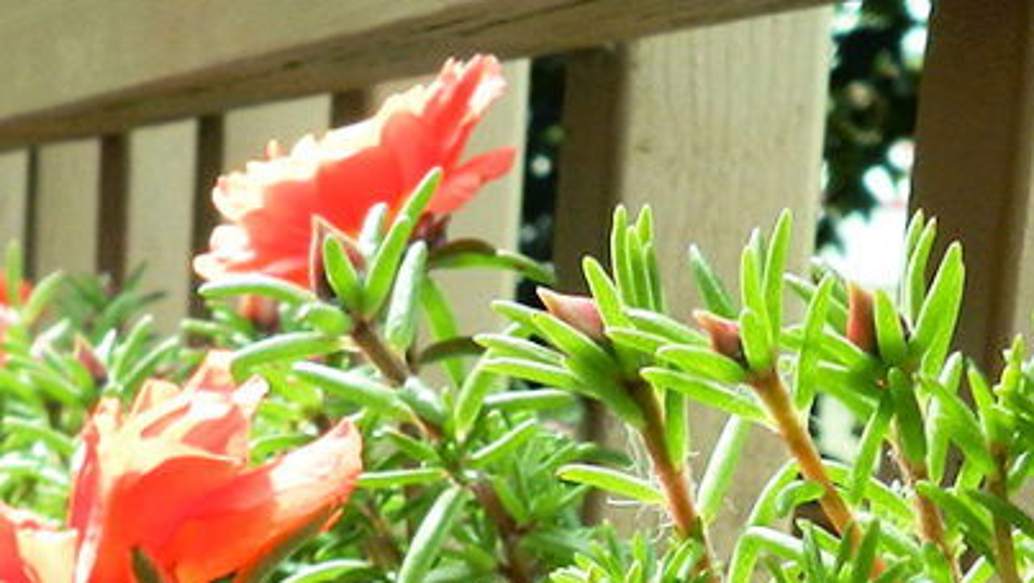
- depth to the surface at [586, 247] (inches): 25.7
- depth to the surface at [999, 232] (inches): 21.4
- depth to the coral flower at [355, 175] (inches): 20.2
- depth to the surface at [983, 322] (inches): 21.4
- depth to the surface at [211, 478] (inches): 15.7
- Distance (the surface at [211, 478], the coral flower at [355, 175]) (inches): 4.9
